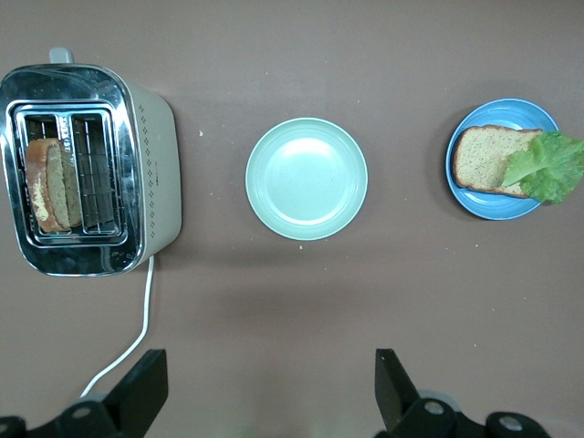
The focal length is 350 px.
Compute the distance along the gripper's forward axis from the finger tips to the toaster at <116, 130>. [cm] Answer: 24.9 centimeters
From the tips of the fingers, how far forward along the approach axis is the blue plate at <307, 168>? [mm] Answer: 434 millimeters
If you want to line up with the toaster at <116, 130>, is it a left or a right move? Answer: left
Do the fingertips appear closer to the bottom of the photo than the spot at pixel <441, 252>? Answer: yes
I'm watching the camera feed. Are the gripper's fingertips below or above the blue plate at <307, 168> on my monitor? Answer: below
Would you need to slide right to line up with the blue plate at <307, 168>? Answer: yes
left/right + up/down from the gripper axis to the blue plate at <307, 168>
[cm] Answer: 2.9 centimeters to the right; 11.6 centimeters up
